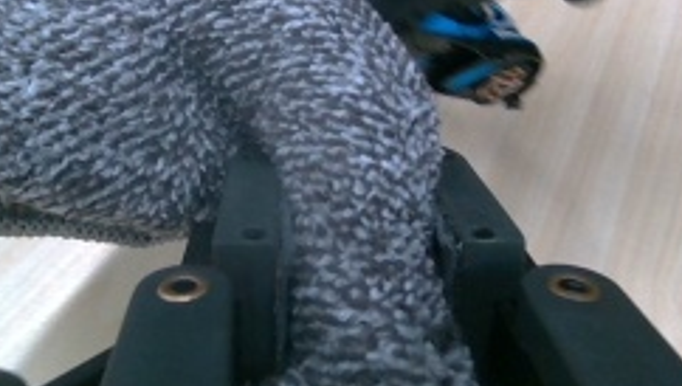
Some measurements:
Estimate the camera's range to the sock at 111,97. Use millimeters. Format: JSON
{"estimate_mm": 90}
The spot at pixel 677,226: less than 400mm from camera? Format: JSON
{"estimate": true}
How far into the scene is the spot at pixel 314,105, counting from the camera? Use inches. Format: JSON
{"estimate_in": 3.5}
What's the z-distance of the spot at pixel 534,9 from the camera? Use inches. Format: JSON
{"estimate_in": 13.0}
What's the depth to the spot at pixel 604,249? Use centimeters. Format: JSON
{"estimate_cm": 26.6}
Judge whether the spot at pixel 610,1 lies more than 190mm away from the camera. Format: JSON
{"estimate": true}
